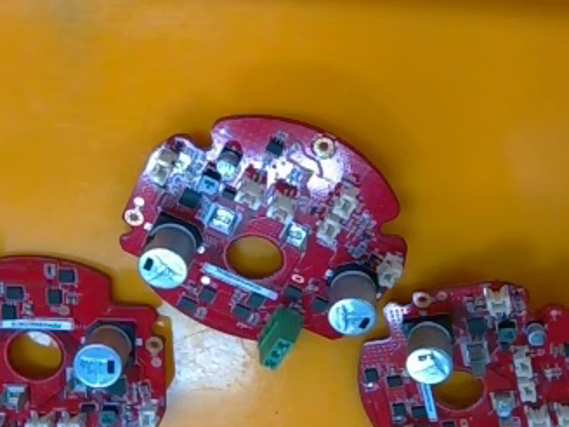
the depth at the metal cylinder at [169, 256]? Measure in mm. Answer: around 214 mm
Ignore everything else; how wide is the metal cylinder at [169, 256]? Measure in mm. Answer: around 15 mm
